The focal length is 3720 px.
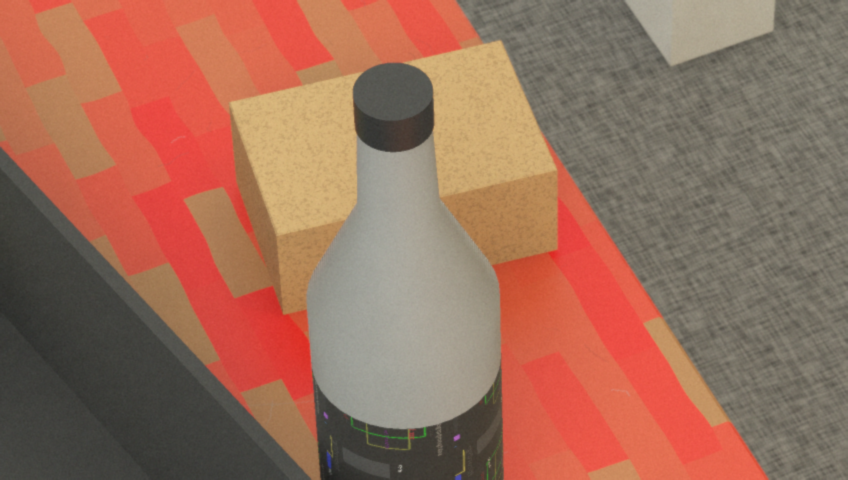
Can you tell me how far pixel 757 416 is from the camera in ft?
9.047

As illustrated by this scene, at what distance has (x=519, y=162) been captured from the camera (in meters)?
1.684

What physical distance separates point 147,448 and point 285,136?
0.558 ft

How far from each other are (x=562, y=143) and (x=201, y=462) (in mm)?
1409

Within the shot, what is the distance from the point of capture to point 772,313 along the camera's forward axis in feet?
9.266

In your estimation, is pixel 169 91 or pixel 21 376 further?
pixel 169 91

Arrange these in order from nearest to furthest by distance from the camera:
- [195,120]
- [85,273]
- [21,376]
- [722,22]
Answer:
[85,273] < [21,376] < [195,120] < [722,22]

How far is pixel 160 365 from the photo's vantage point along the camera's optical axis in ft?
5.081

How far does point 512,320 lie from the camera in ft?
5.558

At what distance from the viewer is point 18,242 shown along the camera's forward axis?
163.0cm

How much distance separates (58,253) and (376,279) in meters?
0.220

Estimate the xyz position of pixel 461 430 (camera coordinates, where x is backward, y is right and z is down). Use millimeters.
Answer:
(-1472, 15, 75)

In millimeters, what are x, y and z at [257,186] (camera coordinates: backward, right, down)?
(-1684, -75, -24)

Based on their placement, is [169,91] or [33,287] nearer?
[33,287]

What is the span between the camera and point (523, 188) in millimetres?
1683

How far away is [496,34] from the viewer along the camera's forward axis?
119.37 inches

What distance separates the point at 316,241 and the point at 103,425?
0.412ft
